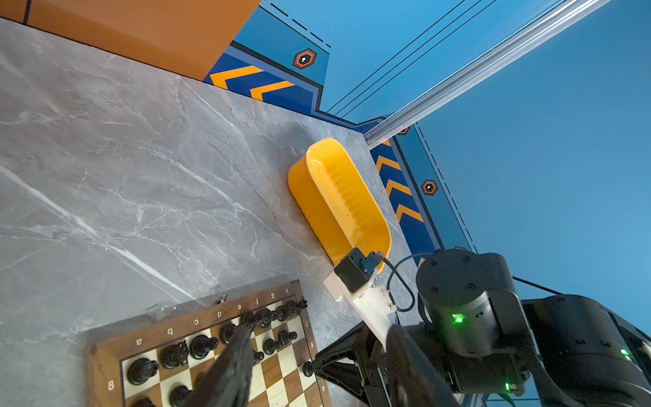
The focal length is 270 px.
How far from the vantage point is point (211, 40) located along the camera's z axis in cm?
38.3

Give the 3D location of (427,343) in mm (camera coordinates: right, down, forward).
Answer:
(96, 123, 270)

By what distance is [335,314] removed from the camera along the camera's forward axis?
0.464 m

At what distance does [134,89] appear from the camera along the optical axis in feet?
1.087

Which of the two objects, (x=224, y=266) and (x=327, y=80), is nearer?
(x=224, y=266)

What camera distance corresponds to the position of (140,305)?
0.264 metres

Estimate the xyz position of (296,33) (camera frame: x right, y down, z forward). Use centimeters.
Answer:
(-4.8, -25.7, 42.6)

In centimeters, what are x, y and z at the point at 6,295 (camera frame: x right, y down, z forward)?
(-23.5, 6.3, 20.2)

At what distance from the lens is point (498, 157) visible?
73.0 cm

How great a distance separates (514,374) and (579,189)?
0.619 metres

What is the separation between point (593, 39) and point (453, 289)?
2.521ft

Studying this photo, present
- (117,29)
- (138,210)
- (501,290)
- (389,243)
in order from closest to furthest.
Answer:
(501,290) → (138,210) → (117,29) → (389,243)

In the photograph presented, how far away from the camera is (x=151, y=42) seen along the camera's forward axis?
35.2 cm

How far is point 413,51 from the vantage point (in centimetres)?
58.7

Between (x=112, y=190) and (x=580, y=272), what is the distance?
904 mm

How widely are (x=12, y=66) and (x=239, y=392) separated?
36.2 cm

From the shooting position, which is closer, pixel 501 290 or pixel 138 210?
pixel 501 290

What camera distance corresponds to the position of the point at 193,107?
0.392 metres

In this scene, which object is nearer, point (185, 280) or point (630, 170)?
point (185, 280)

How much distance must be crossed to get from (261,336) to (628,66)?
0.882 metres

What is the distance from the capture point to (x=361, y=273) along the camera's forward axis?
0.284m

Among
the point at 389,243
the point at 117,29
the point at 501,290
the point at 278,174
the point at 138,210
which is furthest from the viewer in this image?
the point at 389,243

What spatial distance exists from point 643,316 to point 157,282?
906 millimetres
